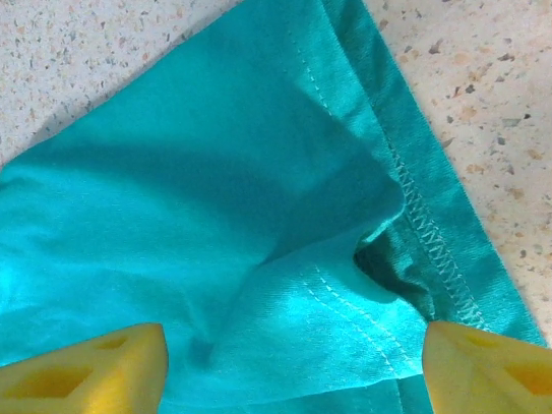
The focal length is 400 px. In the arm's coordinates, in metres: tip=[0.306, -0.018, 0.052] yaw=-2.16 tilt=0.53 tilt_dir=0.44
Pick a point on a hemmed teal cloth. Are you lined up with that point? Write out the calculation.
Hemmed teal cloth: at (260, 200)
Going straight down, the gripper lands at: (328, 304)
Offset right in the picture ≈ -0.029 m
Offset up in the picture ≈ 0.025 m
Picture right, in the arm's axes = (cos(yaw), sin(yaw)) = (cos(-2.16), sin(-2.16)) = (-0.556, -0.831)
Picture up, in the arm's axes = (-sin(yaw), cos(yaw)) = (0.831, -0.556)
Move = offset right * picture right + offset up * picture up = -0.029 * (-0.556, -0.831) + 0.025 * (0.831, -0.556) = (0.037, 0.010) m
Target = tip + move = (0.306, -0.018) + (0.037, 0.010) = (0.343, -0.008) m
Length of the move = sqrt(0.037^2 + 0.010^2) = 0.038 m
Lined up (within 0.02 m)? 0.038 >= 0.02, so no
